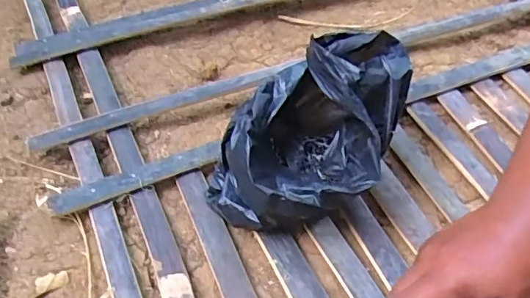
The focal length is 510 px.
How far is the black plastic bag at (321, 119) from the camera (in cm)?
50.2
